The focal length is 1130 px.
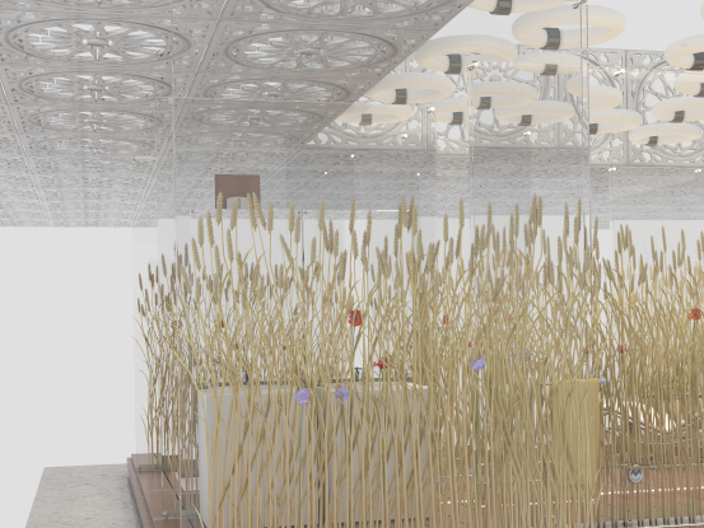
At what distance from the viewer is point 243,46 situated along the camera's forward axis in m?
4.65

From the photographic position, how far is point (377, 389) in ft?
15.4

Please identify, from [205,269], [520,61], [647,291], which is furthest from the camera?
[647,291]

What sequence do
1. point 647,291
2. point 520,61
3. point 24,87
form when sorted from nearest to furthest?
point 520,61
point 647,291
point 24,87

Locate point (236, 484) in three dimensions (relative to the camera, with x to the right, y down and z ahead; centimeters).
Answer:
(-47, 89, 454)

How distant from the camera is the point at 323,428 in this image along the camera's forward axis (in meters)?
4.63

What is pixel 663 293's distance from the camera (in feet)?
21.0

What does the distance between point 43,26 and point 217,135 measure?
78.3 inches

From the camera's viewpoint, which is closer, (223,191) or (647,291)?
(223,191)

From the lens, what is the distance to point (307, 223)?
467 centimetres

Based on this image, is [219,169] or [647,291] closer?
[219,169]

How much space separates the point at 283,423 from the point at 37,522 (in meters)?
3.98

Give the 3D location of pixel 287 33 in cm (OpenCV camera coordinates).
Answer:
(-26, -94, 469)

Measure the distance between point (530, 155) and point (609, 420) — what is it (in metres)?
2.03

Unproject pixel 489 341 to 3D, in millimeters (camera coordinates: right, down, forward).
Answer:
(589, 333, 4816)

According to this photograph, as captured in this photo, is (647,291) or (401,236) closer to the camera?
(401,236)

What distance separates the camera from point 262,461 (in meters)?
4.57

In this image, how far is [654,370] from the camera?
6.35 meters

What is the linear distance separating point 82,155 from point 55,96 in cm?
270

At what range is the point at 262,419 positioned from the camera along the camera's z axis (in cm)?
458

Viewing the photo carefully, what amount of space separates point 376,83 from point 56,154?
637cm

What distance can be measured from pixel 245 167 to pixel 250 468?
1225mm

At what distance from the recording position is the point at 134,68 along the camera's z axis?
7.08 metres
